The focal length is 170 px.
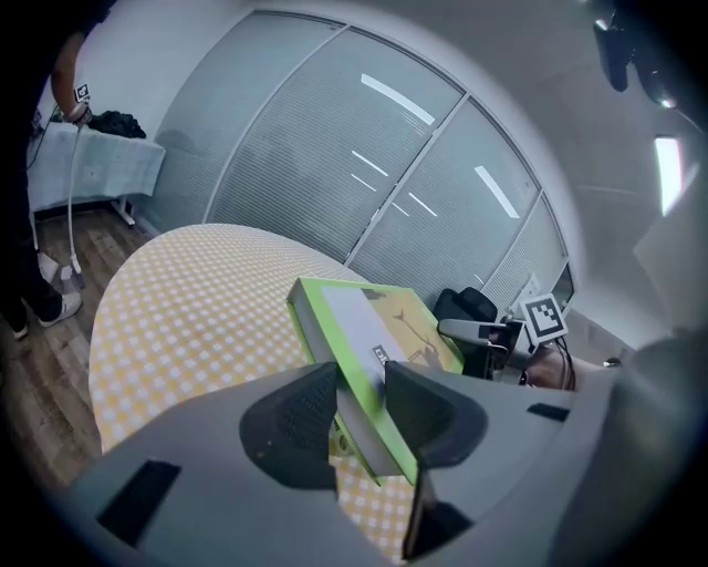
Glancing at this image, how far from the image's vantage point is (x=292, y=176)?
2.956 feet

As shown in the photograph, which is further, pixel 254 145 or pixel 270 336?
pixel 254 145

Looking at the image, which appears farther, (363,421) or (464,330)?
(464,330)

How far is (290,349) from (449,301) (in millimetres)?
1157

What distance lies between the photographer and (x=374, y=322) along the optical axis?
0.516ft

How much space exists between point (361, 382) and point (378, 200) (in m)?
1.072

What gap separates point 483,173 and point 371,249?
1037 mm

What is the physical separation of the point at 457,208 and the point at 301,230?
1076 mm

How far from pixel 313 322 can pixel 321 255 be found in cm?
74.5

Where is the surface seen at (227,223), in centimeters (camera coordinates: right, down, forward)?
(-91.3, -42.8, 96.5)

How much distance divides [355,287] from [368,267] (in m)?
0.962

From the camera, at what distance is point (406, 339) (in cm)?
17.3

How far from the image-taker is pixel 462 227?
105.2 centimetres

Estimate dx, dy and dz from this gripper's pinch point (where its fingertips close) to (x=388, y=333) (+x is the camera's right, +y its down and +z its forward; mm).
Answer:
(24, -4, 50)

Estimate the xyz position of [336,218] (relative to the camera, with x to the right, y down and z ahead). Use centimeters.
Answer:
(-12.7, -41.2, 101.2)

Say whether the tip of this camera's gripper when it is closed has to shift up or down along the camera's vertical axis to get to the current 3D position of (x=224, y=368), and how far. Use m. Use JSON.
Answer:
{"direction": "down", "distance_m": 0.046}

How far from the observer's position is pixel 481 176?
92.4cm

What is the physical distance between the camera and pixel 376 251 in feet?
3.579

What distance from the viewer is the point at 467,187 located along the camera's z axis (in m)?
0.955

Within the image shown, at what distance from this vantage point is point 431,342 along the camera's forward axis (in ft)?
0.667

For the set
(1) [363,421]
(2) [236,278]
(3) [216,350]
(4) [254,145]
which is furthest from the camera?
(4) [254,145]

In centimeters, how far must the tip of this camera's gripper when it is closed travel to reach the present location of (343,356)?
1.8

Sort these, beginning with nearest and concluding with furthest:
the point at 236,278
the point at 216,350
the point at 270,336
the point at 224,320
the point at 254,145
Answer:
the point at 216,350 → the point at 224,320 → the point at 270,336 → the point at 236,278 → the point at 254,145

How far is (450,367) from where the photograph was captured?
19.1 centimetres

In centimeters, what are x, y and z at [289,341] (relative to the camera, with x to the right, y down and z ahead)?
(-11.1, 9.5, 25.5)

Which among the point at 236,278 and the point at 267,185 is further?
the point at 267,185

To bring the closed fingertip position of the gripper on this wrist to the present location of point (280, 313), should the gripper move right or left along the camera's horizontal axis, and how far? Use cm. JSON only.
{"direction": "left", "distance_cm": 15.3}
